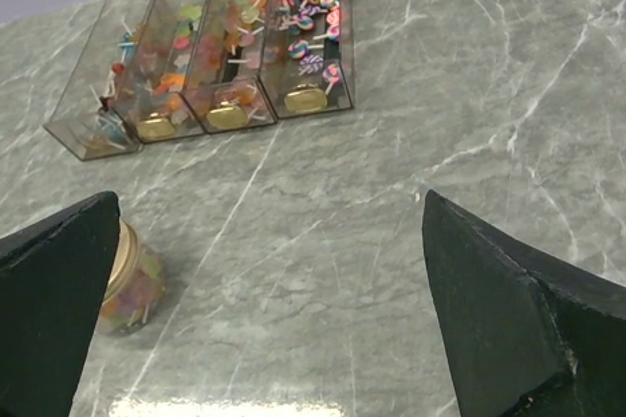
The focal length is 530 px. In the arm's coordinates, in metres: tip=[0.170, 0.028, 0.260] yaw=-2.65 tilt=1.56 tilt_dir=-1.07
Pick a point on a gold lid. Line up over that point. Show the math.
Gold lid: pixel (304, 99)
Going straight down, the gripper lands at: (410, 408)
Offset right in the picture ≈ -0.059 m
Offset up in the picture ≈ 0.263 m
Picture right, in the arm's axes = (cos(yaw), sin(yaw)) = (cos(-2.65), sin(-2.65)) = (-0.882, -0.472)
Picture up, in the arm's axes = (-sin(yaw), cos(yaw)) = (0.472, -0.882)
Move = offset right · picture right + offset up · picture up = -0.059 · (-0.882, -0.472) + 0.263 · (0.472, -0.882) = (0.176, -0.204) m
Goal = tip + move = (0.170, 0.028) + (0.176, -0.204) = (0.346, -0.176) m
Length of the move = √(0.176² + (-0.204)²) = 0.269 m
Lined up before the move (within 0.02 m)? 0.269 ≥ 0.02, so no
